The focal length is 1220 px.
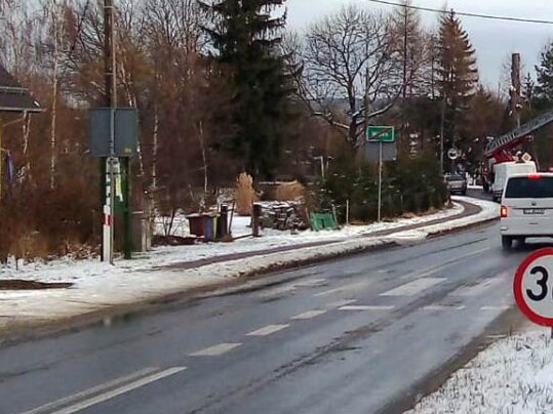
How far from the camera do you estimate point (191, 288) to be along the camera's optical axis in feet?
70.8

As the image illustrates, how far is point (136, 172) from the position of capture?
2990 cm

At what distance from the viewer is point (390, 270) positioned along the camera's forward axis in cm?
2548

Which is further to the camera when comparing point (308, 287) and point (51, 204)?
point (51, 204)

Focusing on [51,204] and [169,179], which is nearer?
[51,204]

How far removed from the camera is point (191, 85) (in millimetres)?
57692

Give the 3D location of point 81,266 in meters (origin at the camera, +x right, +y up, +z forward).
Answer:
(-3.88, -1.20, 24.60)

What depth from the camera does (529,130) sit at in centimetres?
7178

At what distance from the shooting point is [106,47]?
84.8 ft

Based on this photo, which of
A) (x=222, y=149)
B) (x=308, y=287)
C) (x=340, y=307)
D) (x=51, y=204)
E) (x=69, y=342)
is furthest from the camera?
(x=222, y=149)

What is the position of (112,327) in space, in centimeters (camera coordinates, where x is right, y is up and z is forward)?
(-216, -159, 1622)

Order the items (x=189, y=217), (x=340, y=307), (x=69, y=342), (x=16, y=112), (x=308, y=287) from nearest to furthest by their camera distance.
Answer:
1. (x=69, y=342)
2. (x=340, y=307)
3. (x=308, y=287)
4. (x=189, y=217)
5. (x=16, y=112)

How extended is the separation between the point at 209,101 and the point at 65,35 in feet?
40.6

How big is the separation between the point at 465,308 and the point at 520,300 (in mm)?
6158

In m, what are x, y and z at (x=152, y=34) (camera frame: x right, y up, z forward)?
(-7.16, 10.01, 71.22)

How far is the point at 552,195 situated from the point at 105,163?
479 inches

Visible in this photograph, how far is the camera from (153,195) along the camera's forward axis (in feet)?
110

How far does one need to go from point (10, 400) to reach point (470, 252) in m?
21.2

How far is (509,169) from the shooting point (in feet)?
217

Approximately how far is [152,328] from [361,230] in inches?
1016

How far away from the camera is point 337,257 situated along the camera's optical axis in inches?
1170

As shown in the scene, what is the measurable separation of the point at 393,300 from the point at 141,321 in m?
4.34

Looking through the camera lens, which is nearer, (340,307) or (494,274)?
(340,307)
